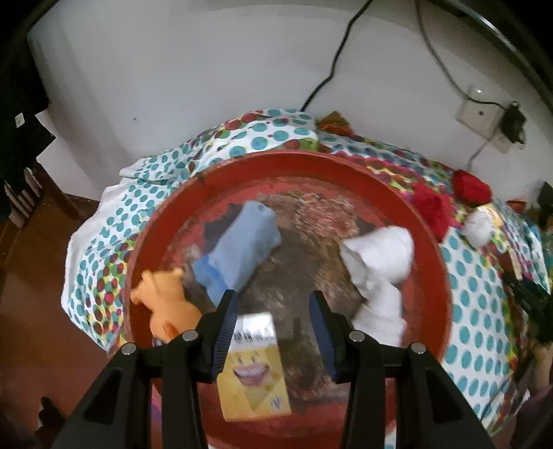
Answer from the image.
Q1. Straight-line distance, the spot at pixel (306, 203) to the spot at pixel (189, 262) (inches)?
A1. The distance is about 5.9 in.

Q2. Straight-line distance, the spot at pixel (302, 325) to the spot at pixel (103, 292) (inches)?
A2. The distance is about 13.6 in.

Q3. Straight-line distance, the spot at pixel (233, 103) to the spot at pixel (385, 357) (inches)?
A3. The distance is about 17.5 in.

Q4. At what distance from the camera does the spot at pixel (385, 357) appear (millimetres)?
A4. Roughly 61 mm.

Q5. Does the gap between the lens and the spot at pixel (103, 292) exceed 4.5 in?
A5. Yes.

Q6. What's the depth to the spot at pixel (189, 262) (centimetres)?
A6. Approximately 21.0 cm.

